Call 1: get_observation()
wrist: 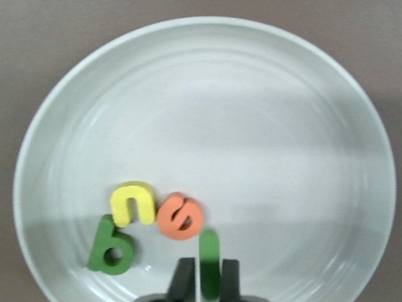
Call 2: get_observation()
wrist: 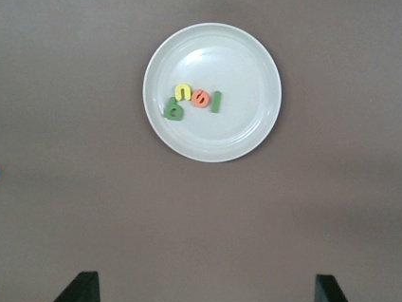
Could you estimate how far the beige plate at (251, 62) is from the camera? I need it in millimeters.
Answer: 527
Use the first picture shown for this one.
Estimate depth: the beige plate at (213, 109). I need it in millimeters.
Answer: 200
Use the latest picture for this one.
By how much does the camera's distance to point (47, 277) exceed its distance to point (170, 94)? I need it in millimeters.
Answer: 102
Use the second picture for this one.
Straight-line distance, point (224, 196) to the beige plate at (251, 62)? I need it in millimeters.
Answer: 212
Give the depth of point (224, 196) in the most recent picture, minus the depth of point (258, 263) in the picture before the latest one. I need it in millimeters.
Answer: 360
